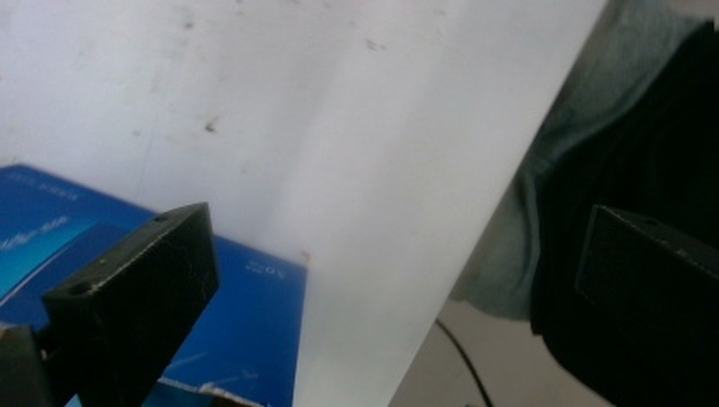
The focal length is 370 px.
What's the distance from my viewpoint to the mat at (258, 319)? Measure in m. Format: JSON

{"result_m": 0.246}

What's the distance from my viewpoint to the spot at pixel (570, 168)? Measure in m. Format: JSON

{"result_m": 0.417}

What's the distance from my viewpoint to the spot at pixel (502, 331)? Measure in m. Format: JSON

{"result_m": 1.132}

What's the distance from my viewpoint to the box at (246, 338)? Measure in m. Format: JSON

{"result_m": 0.227}

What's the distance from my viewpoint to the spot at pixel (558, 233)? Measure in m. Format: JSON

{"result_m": 0.417}

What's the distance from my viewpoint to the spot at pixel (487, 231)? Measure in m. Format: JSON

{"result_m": 0.440}

